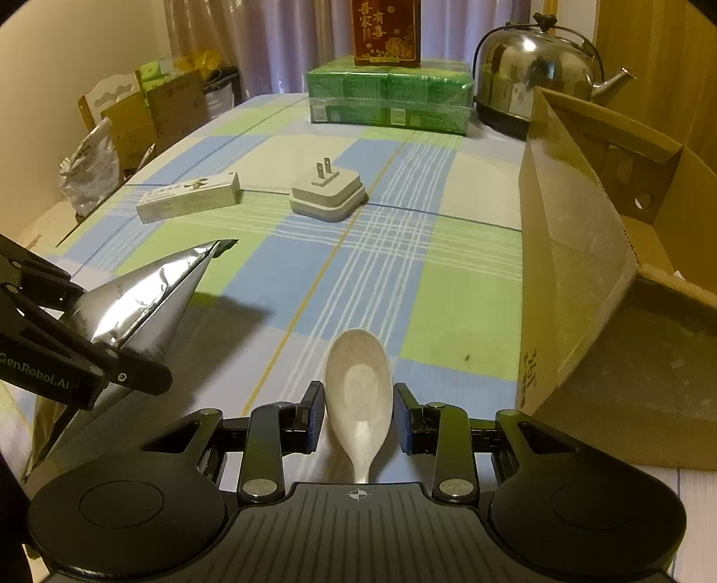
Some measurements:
Relative to the camera, pixel (142,68) sits at a depth of 38in.
As for the white spoon near (358,386) and pixel (308,213), the farther away is pixel (308,213).
The camera sees pixel (166,260) at a depth of 7in.
Comparing pixel (314,319) with pixel (289,250), the nearer to the camera is pixel (314,319).
Pixel (525,386) sits 7in from the camera.
Pixel (620,332) is at a depth of 3in.
